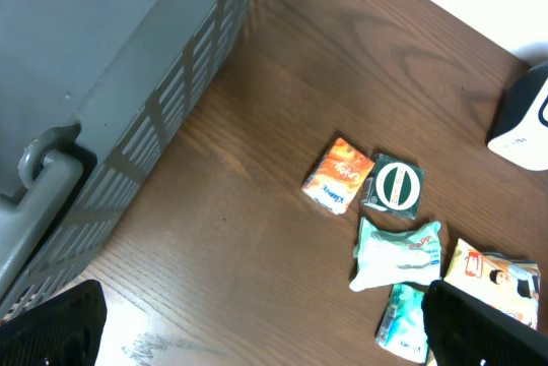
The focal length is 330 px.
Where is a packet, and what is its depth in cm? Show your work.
Position in the image: (399, 255)
Edge pixels: (354, 254), (439, 259)
Span in the image = √((439 - 354)² + (259 - 254)²) = 85 px
Real span ≈ 9.8 cm
Distance from the camera = focal length · real span / span in the image = 330 · 9.8 / 85 = 38.0 cm
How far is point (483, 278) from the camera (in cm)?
37.9
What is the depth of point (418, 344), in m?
0.359
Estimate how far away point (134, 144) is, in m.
0.196
